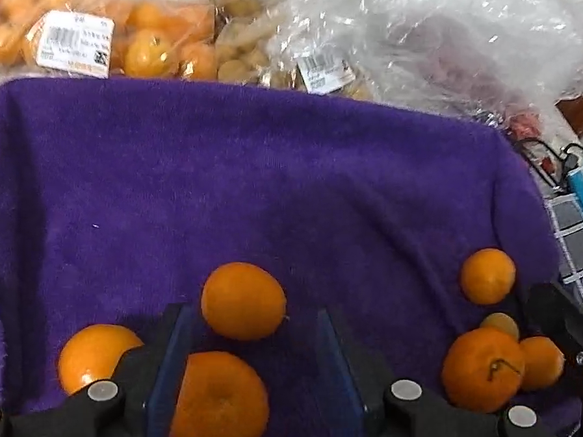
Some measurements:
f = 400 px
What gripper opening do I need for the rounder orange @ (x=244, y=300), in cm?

It measures about 3 cm.

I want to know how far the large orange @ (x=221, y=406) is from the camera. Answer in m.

0.12 m, roughly.

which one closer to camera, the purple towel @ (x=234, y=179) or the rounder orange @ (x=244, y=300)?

The rounder orange, I think.

